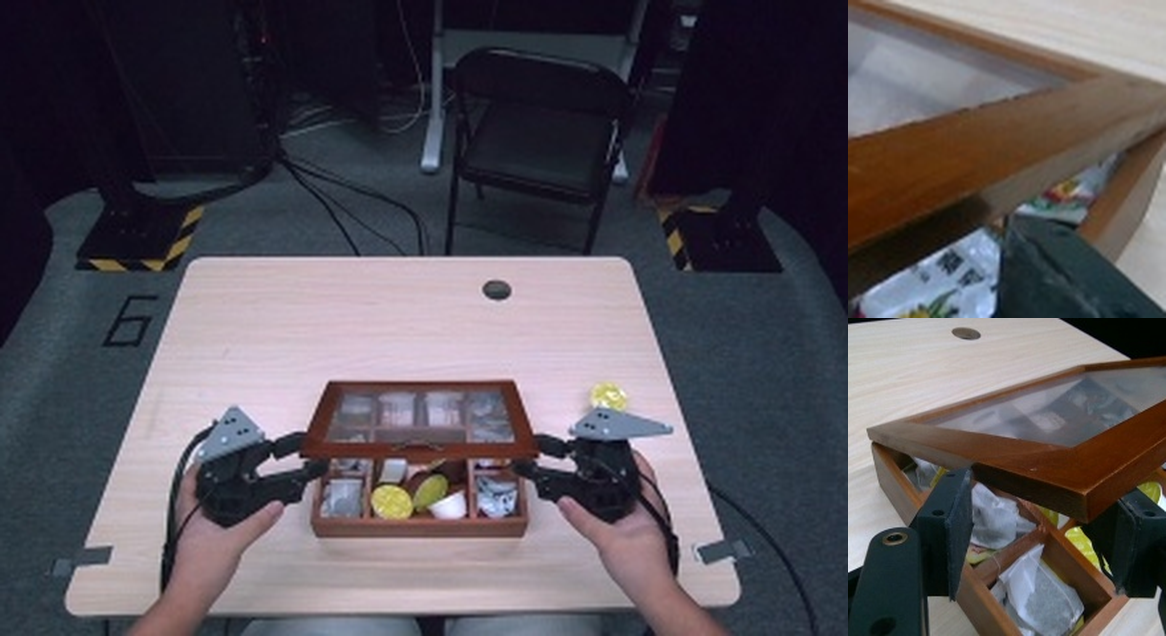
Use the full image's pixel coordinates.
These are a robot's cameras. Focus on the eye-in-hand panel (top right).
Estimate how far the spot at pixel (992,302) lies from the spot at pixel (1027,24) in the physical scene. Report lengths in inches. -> About 8.1 in, straight-line.
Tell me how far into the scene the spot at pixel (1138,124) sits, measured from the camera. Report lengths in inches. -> It's about 7.9 in away.
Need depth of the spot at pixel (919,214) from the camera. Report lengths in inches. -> 3.3 in.
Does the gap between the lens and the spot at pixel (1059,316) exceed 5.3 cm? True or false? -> True.
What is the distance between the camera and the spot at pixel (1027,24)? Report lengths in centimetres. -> Maybe 36.3 cm.
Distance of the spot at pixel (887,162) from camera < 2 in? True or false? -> False.
